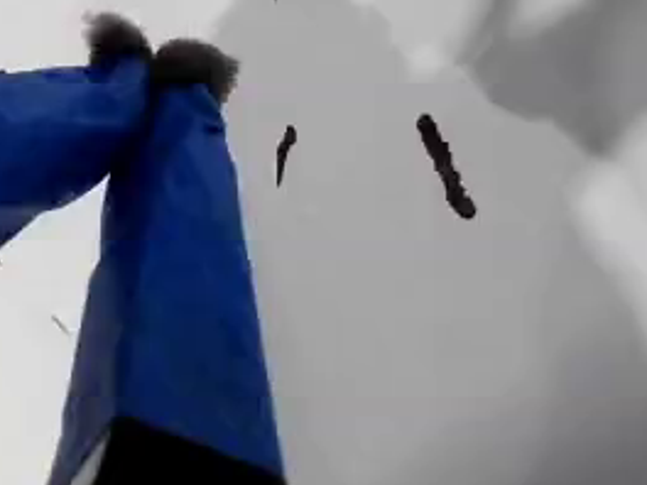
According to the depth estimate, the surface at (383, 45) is 17.0 cm from the camera.
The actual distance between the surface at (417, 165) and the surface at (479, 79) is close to 1.5 cm.
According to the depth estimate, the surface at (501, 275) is 16.8 cm from the camera.
